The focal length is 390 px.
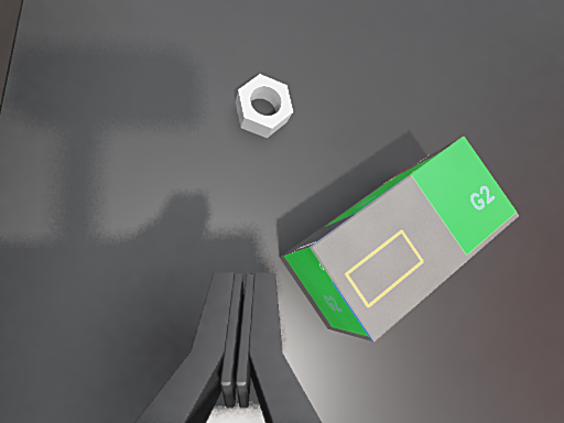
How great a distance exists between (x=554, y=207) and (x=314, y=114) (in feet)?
0.68

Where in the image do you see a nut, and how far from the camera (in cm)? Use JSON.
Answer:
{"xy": [268, 94], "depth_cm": 26.0}

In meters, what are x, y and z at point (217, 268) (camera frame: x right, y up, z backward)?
(-0.039, -0.035, -0.239)

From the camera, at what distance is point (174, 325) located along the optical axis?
227 mm

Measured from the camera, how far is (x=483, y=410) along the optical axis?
0.860 ft

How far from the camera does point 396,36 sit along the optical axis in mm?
304

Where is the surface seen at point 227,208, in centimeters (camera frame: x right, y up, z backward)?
(-3.4, 0.2, -24.7)

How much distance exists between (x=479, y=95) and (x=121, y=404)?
33.0 cm

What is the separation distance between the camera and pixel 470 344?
269mm

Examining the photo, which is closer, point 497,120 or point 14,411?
point 14,411

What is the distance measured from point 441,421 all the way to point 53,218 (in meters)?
0.27

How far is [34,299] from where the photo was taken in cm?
21.3

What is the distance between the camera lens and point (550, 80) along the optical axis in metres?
0.33

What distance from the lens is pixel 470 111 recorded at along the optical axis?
0.31 metres

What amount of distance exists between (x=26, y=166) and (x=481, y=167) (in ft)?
0.85

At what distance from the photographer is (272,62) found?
0.900ft

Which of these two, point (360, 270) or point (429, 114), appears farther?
point (429, 114)

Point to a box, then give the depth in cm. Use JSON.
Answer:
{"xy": [400, 241], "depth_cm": 19.9}

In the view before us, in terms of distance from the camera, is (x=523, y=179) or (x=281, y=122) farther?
(x=523, y=179)
